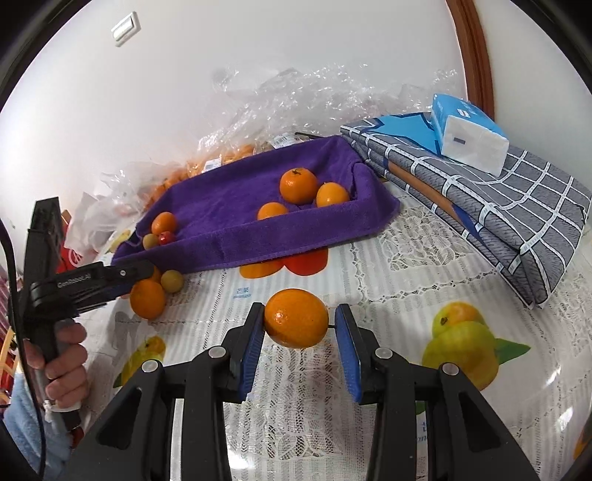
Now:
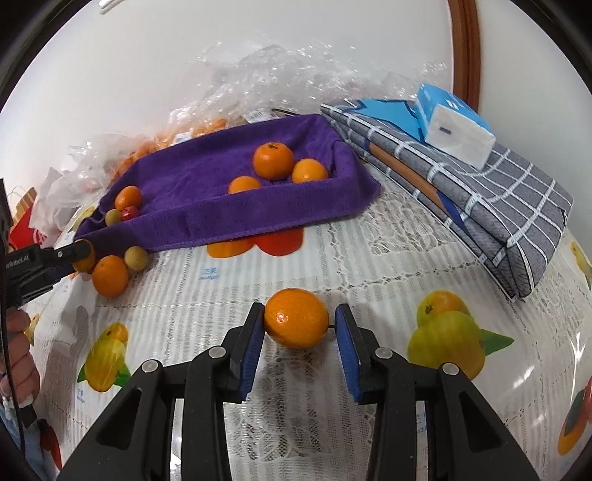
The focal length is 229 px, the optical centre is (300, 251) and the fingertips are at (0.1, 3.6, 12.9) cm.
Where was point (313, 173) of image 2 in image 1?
[334, 197]
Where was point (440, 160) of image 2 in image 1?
[454, 173]
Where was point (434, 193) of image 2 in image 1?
[450, 206]
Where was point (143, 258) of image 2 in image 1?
[179, 279]
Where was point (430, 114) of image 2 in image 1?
[443, 126]
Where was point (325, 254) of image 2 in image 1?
[347, 272]
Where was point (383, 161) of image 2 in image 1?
[402, 178]
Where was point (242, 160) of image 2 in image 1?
[270, 186]
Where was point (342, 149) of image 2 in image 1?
[361, 171]
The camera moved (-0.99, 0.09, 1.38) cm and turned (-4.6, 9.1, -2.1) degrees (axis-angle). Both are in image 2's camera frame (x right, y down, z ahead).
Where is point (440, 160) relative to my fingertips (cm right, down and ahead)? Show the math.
Match in image 1: (454, 173)
Lens distortion: too large to triangulate
Depth by eye ≈ 15.8 cm
Right of the camera ≈ 12.0 cm
Down from the camera ≈ -7.8 cm
Offset = (right, down, depth) − fingertips = (12.0, -7.8, 15.8) − (0.1, 3.6, 12.9) = (11.9, -11.4, 2.9) cm
Between the fingers? no
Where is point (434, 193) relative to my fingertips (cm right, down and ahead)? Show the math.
Match in image 1: (450, 206)
Lens distortion: too large to triangulate
Depth by eye ≈ 16.0 cm
Right of the camera ≈ 11.0 cm
Down from the camera ≈ -4.8 cm
Offset = (right, down, depth) − fingertips = (11.0, -4.8, 16.0) − (0.1, 3.6, 12.9) = (10.9, -8.4, 3.1) cm
Between the fingers? no
